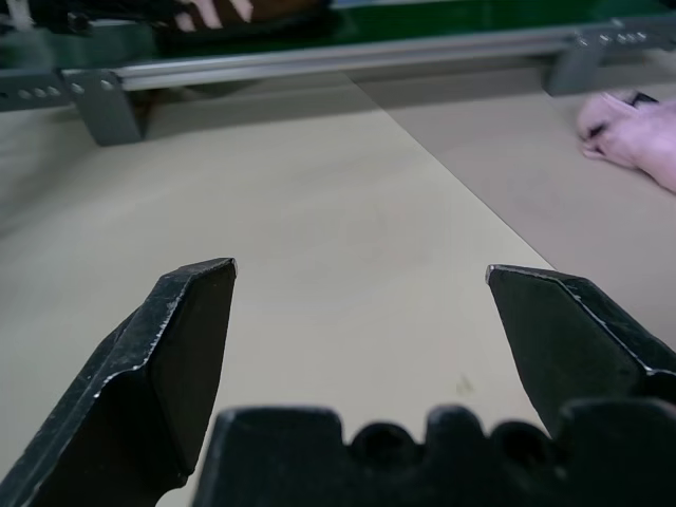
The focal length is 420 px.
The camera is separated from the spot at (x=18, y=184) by 36.5 centimeters.
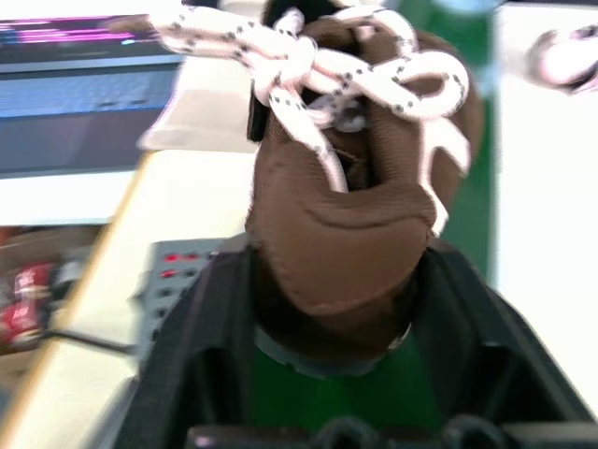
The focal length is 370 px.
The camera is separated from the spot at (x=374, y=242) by 7.5 centimeters.
